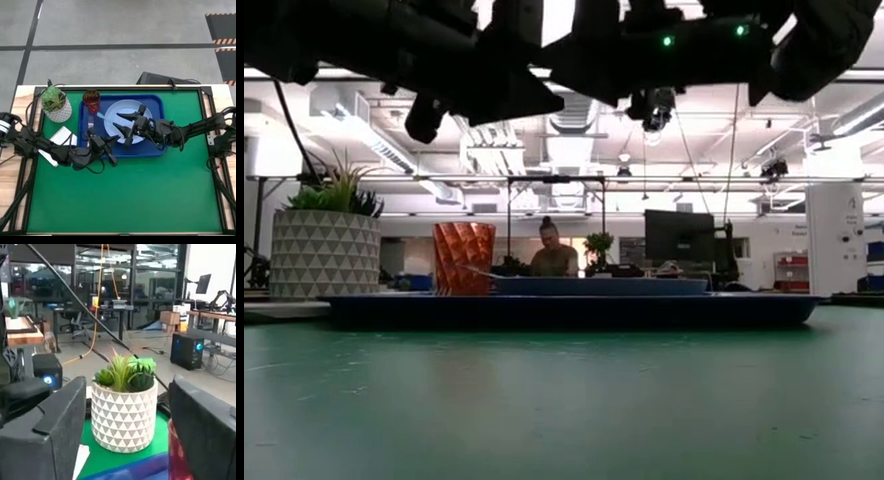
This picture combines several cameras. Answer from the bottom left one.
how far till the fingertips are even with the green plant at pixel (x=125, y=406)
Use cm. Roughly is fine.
25 cm
